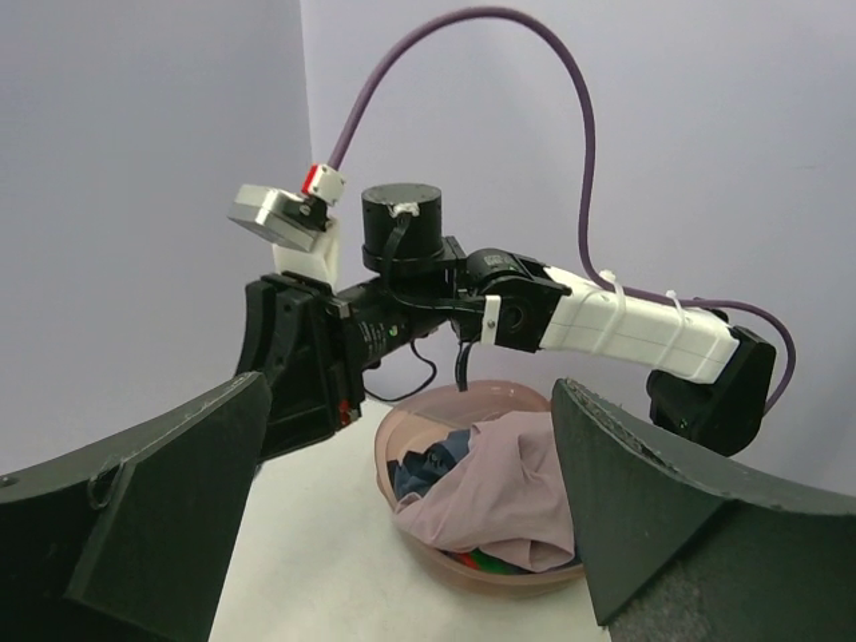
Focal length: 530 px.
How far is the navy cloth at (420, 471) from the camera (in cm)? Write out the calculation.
True size ≈ 12.7 cm
Edges: (393, 485), (468, 449)
Apparent size = √((468 − 393)² + (485 − 449)²) = 83 px
Depth = focal length × true size / apparent size = 530 × 12.7 / 83 = 81.1 cm
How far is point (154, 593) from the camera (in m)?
0.089
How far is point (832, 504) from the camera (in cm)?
6.2
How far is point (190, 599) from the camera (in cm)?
10.3
